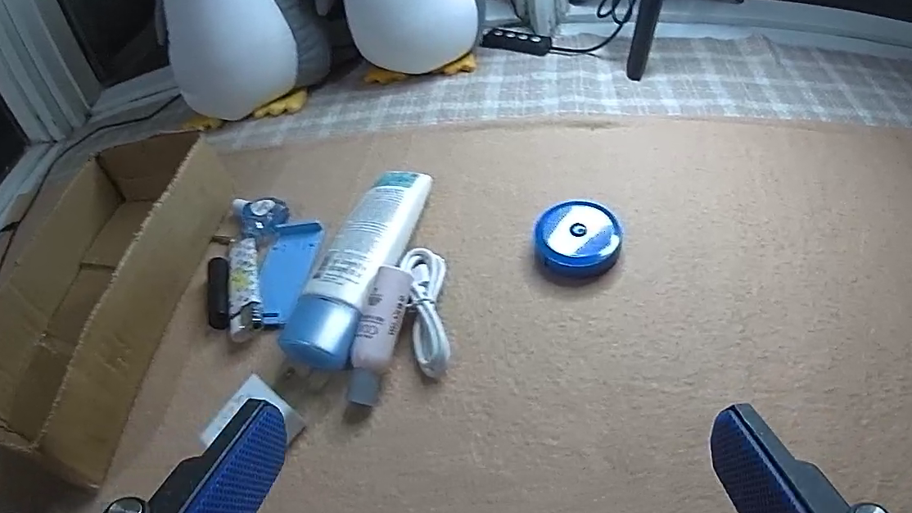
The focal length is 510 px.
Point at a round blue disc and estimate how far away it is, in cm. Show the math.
Position in the image: (577, 234)
Edge pixels: (534, 239), (622, 239)
Size in the image = 622 - 534 = 88 px
Physical size ~ 4.9 cm
Distance = focal length * physical size / size in the image = 510 * 4.9 / 88 = 28.4 cm
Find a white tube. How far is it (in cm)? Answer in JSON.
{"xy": [318, 334], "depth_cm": 24.2}
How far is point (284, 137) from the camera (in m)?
0.420
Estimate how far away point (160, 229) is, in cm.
27.7
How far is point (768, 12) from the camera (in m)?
0.442
